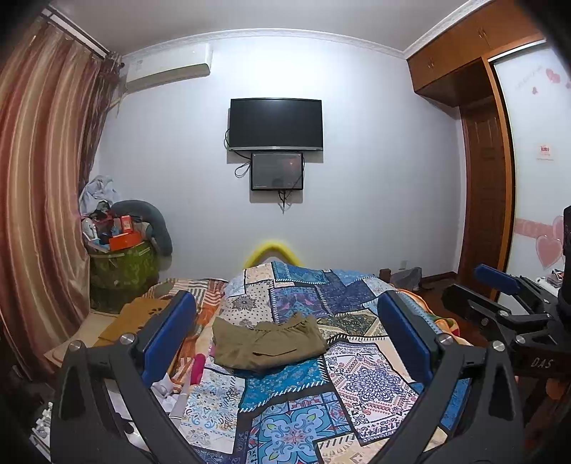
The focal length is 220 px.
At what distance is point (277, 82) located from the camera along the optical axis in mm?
1533

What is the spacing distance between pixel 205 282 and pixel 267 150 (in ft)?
3.428

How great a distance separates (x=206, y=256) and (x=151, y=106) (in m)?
1.441

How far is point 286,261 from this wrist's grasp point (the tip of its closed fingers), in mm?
1656

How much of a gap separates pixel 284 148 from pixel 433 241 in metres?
1.781

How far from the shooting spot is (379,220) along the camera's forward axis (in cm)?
182.9

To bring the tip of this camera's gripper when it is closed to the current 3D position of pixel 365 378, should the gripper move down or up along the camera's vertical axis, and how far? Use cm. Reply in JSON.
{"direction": "down", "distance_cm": 28.9}

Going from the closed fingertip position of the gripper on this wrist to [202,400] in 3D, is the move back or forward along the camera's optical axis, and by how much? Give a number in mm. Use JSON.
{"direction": "forward", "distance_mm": 209}

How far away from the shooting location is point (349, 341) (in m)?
0.521

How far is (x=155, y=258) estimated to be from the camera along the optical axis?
1555 millimetres

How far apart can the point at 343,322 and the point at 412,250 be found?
5.605 ft

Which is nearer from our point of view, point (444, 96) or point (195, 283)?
point (195, 283)

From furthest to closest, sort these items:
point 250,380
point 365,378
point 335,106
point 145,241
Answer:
point 335,106 > point 145,241 > point 250,380 > point 365,378

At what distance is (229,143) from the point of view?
1526mm

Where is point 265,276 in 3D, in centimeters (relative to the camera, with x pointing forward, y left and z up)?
(95.4, 9.3, -20.6)

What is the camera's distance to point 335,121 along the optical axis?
164.2 cm

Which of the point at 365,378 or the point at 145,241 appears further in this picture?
the point at 145,241

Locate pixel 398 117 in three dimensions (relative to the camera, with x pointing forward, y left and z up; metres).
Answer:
(1.686, -1.065, 1.074)

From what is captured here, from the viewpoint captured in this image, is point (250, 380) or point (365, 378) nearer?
point (365, 378)

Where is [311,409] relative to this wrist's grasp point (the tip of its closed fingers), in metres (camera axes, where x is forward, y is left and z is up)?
(0.162, -0.044, -0.286)

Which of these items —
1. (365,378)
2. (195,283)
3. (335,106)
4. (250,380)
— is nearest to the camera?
(365,378)

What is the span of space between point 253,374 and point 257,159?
1.413m

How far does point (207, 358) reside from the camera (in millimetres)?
486

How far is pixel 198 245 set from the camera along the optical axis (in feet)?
5.522

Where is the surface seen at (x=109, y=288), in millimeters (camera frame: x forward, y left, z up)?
(1196, 1316, -435)

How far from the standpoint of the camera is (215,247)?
1.705 m

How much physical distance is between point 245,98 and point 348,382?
5.919 feet
